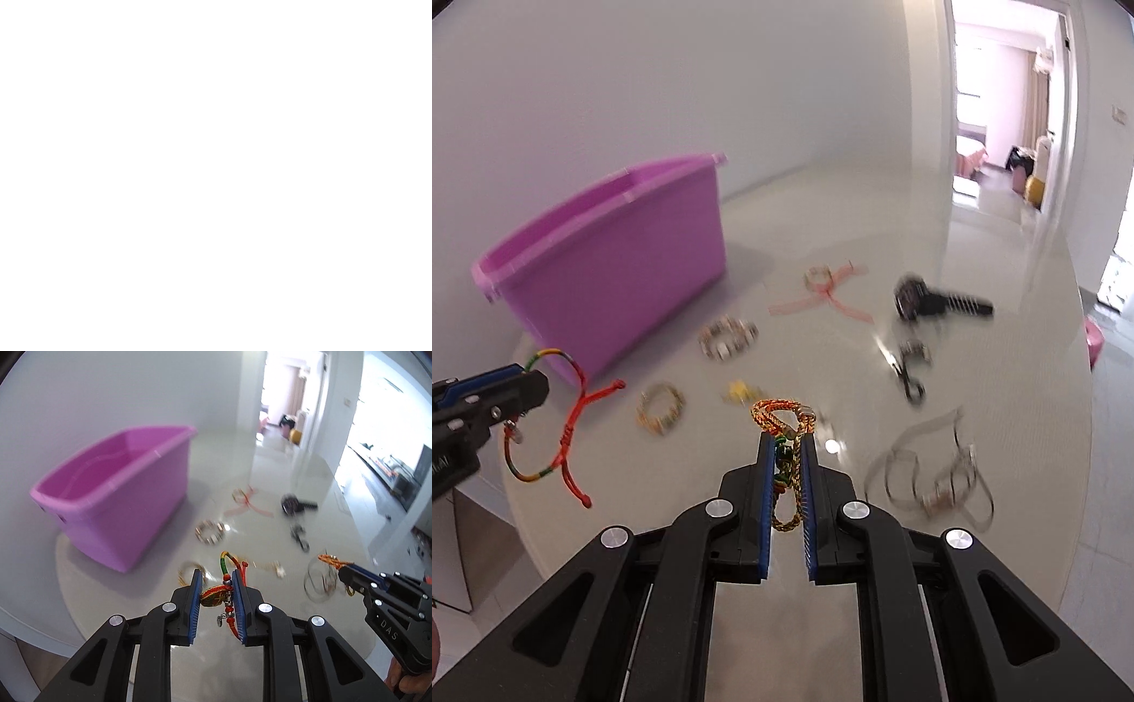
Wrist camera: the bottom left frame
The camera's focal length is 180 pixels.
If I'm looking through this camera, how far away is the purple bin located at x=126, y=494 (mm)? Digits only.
217
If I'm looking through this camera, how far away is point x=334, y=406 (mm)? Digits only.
1308
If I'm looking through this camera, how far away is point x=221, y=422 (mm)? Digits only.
1409
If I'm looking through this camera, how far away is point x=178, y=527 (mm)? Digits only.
383
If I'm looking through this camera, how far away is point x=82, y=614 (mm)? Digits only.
217
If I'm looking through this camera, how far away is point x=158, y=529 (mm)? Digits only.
359
